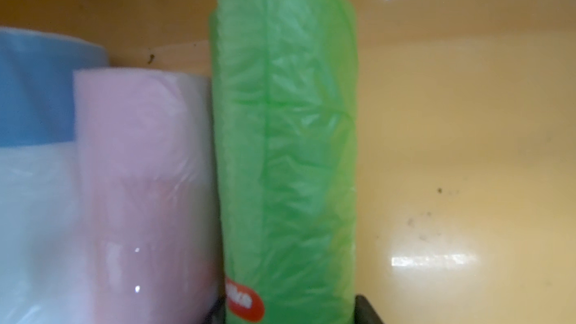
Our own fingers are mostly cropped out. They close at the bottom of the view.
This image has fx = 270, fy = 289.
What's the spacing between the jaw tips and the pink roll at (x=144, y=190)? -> 6.1 centimetres
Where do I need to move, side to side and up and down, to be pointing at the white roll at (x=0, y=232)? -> left 7.8 centimetres, up 3.7 centimetres
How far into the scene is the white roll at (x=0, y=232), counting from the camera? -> 7.2 centimetres
